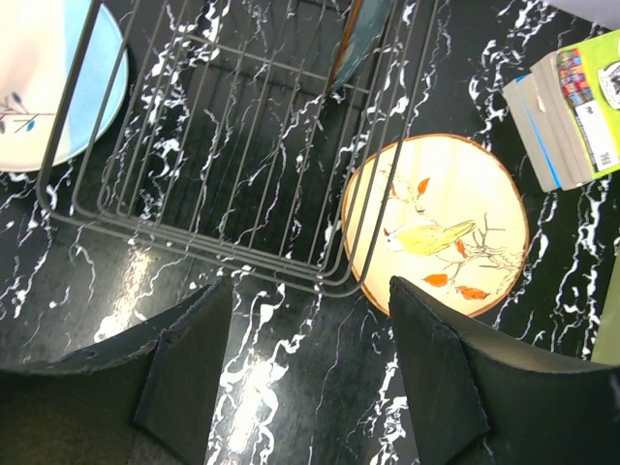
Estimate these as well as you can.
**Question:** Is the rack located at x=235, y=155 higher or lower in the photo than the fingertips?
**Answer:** In the photo, the rack located at x=235, y=155 appears higher than the fingertips.

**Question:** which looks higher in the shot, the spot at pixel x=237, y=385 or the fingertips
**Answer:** The fingertips are higher in the shot.

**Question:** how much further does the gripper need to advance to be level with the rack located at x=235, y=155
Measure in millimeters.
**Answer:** I'd say 242 mm.

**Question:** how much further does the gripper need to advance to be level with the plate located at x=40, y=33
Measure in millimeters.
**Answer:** I'd say 322 mm.

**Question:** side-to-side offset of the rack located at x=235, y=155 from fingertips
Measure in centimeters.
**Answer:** My estimate is 7.9 cm to the left.

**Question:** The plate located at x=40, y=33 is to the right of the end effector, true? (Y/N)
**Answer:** N

